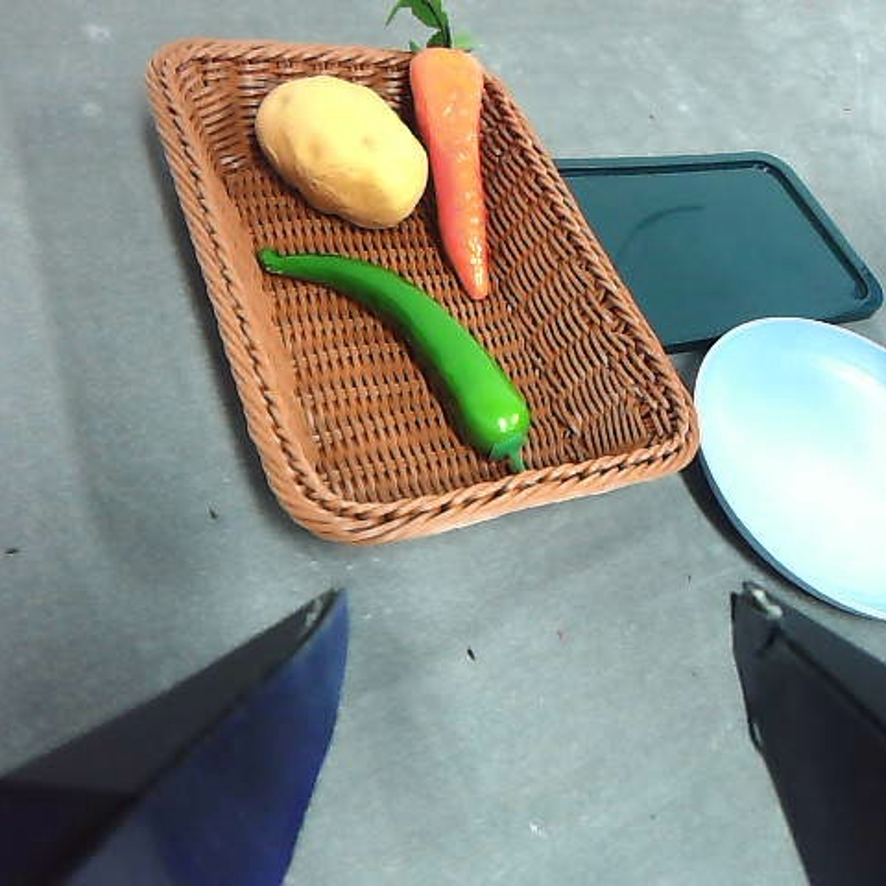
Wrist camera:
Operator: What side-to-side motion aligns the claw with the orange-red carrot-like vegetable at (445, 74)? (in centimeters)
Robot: 5 centimeters to the left
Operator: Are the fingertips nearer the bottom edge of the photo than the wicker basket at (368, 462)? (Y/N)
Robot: Y
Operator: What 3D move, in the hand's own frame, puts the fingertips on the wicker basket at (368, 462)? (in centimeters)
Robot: 8 centimeters to the left / 7 centimeters down / 24 centimeters forward
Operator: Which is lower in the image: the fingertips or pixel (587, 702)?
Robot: Pixel (587, 702)
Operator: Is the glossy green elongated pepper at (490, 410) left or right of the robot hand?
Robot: Left
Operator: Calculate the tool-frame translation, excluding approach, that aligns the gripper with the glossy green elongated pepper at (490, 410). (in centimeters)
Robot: 2 centimeters to the left / 5 centimeters down
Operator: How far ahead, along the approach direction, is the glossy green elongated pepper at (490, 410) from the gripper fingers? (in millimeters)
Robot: 243 millimeters
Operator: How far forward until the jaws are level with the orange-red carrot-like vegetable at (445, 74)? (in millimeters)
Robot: 383 millimeters
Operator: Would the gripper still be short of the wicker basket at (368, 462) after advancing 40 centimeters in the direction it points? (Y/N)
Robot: N
